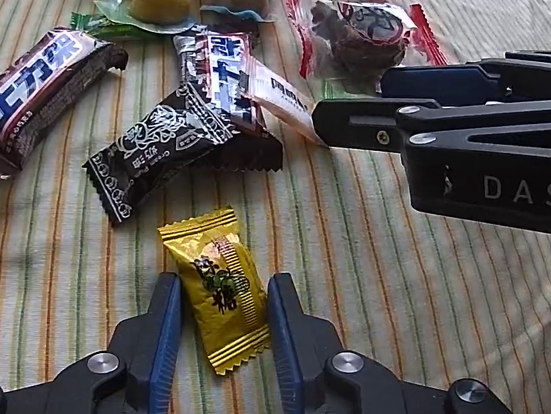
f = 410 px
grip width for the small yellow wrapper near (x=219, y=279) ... 0.021 metres
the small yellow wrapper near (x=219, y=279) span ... 0.046 metres
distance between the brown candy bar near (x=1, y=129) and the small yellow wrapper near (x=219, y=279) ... 0.089 metres
